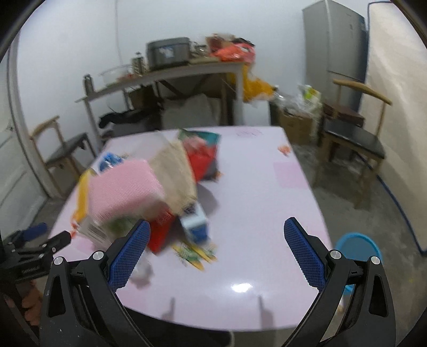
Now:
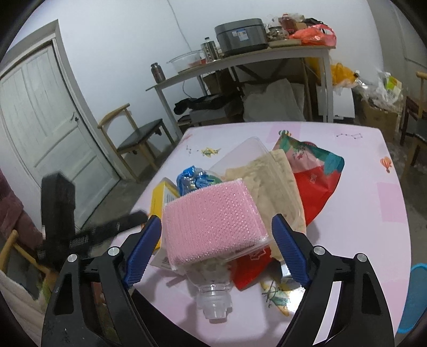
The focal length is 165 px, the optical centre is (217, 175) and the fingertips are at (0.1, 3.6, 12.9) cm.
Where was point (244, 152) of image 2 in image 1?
[148, 142]
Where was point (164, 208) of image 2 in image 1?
[87, 184]
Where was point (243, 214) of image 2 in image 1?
[145, 179]
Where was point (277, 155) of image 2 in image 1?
[176, 143]
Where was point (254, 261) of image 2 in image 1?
[161, 224]
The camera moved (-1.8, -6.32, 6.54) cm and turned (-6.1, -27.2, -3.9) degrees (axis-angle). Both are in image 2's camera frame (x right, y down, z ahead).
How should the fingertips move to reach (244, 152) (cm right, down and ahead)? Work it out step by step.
Match in image 1: (148, 142)
Lens distortion: too large to triangulate
Estimated depth ≈ 24.2 cm
Right of the camera = (x − centre x) × depth ÷ focal length = (244 − 217) × 24.2 ÷ 165 = 4.0 cm
Down from the camera = (y − centre y) × depth ÷ focal length = (152 − 175) × 24.2 ÷ 165 = -3.4 cm
From the fingertips = (right, down, depth) − fingertips = (4.0, -3.4, 24.2) − (0.1, 3.6, 12.9) = (3.9, -7.0, 11.3) cm
Would closing now pinch that exact spot? no
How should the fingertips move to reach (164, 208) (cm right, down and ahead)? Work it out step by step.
Match in image 1: (87, 184)
Lens distortion: noticeable, but triangulation still works here
Corrected for the turn = (87, 184) rotated by (6.1, 27.2, 3.9) degrees = (185, 161)
Parallax in y = 161 − 208 = -47 px
Pixels from centre = 161 − 175 = -14 px
Depth = (focal length × move down − pixels from centre × move ahead) ÷ parallax = (165 × (-6.32) − (-14) × 6.54) ÷ (-47) = (-1042.8 − (-91.56)) ÷ (-47) = -951.24 ÷ (-47) = 20.2 cm
Right of the camera ≈ -6.9 cm
Down from the camera ≈ 4.3 cm
From the fingertips = (right, down, depth) − fingertips = (-6.9, 4.3, 20.2) − (0.1, 3.6, 12.9) = (-7.0, 0.7, 7.3) cm
Would closing now pinch that exact spot? no
